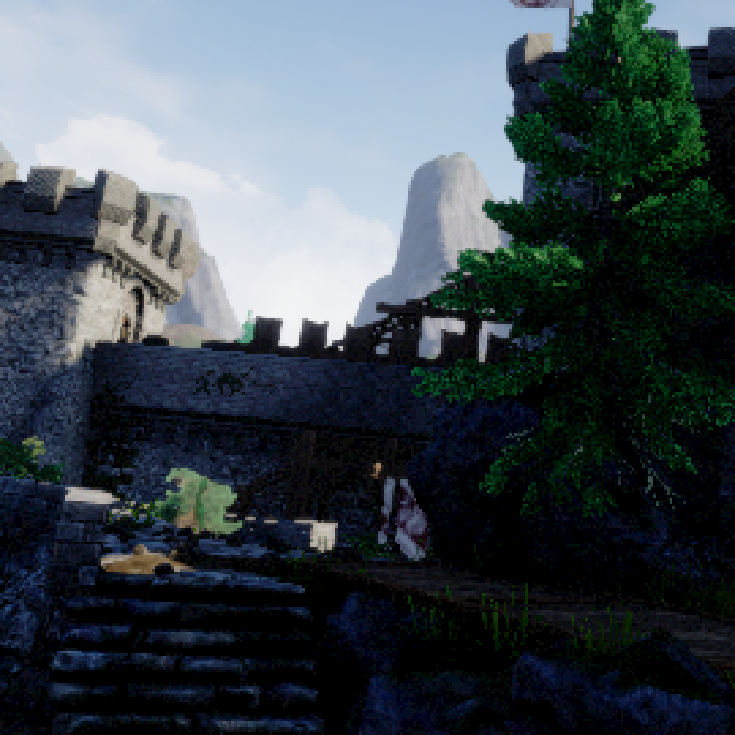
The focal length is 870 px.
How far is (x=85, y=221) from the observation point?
3704 cm

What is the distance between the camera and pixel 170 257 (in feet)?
145

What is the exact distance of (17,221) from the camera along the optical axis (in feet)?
122

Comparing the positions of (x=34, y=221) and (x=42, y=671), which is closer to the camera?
(x=42, y=671)

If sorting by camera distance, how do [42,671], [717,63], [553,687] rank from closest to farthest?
[553,687]
[42,671]
[717,63]

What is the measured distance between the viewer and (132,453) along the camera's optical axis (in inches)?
1490

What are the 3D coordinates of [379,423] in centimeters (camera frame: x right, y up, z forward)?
(61, -198, 3483)

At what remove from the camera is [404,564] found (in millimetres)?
11992

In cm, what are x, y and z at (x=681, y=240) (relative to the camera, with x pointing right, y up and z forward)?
(430, 174, 1139)

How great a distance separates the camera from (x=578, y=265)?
10904 mm

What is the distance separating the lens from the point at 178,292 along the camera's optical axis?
4659 centimetres

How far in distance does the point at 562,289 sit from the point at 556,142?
230 cm

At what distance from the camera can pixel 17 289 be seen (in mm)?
37369

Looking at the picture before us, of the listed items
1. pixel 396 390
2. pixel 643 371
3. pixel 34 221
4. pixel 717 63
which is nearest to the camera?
pixel 643 371

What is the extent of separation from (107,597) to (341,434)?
1043 inches

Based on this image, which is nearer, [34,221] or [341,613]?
[341,613]

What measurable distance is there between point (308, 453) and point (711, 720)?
27988mm

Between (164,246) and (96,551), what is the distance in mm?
34908

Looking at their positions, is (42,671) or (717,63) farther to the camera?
(717,63)

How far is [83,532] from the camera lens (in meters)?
8.87

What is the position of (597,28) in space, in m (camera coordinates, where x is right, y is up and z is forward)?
(3.53, 5.21, 12.48)

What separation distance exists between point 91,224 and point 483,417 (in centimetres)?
2854

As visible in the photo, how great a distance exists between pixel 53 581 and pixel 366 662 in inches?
120
